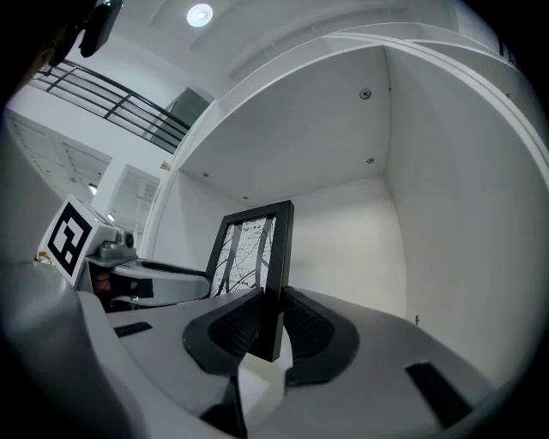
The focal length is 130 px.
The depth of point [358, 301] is 0.191 metres.
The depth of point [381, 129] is 0.138 metres.
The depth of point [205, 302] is 0.071 metres.
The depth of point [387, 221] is 0.202 metres.
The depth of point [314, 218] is 0.294 metres.
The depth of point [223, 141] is 0.187 metres.
